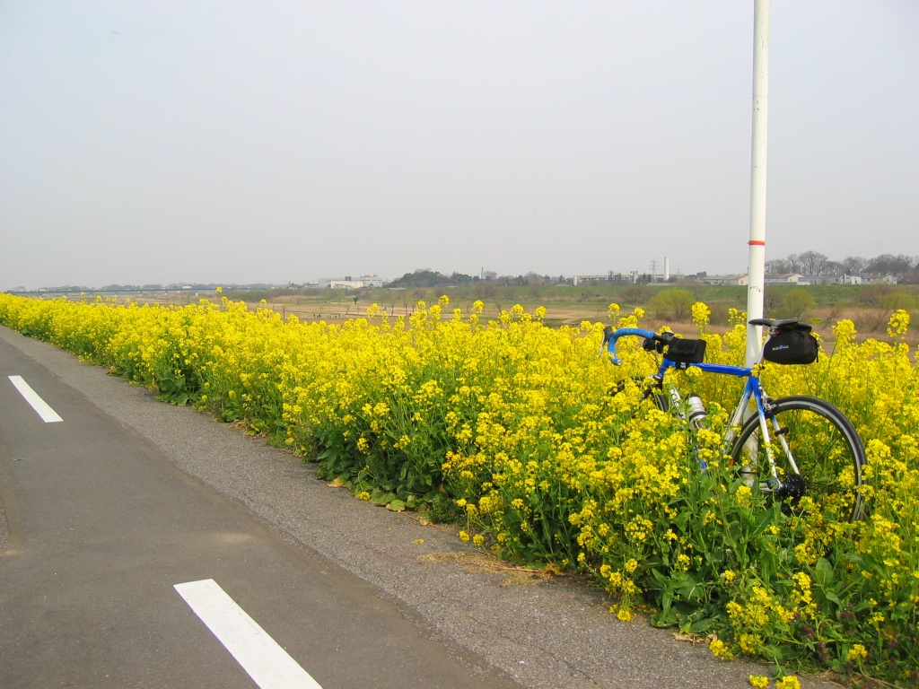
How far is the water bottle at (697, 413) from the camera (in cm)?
517.6
